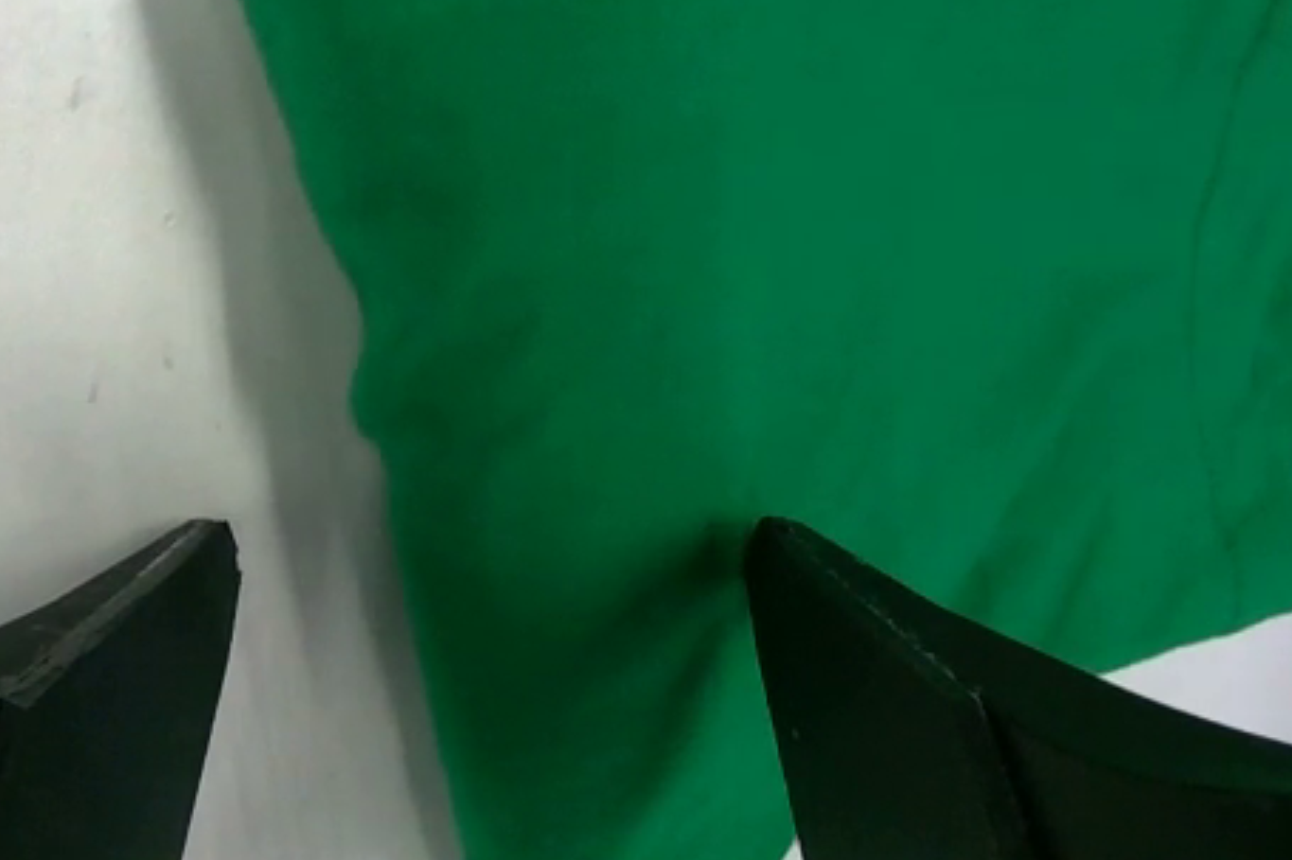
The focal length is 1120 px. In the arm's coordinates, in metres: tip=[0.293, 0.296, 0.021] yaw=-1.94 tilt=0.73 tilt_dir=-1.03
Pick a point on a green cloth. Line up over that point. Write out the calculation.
Green cloth: pixel (870, 137)
Going straight down, the gripper lands at: (484, 543)
Gap right in the image ≈ 0.056 m
Gap up in the image ≈ 0.051 m
Image right, in the arm's axes = (cos(yaw), sin(yaw)) = (cos(-1.94), sin(-1.94)) = (-0.361, -0.933)
Image up, in the arm's axes = (-sin(yaw), cos(yaw)) = (0.933, -0.361)
Move = gap right · image right + gap up · image up = 0.056 · (-0.361, -0.933) + 0.051 · (0.933, -0.361) = (0.027, -0.071) m
Goal = tip + move = (0.293, 0.296) + (0.027, -0.071) = (0.320, 0.225) m
Length of the move = √(0.027² + (-0.071)²) = 0.076 m
Lined up before the move (within 0.02 m)? 0.076 ≥ 0.02, so no
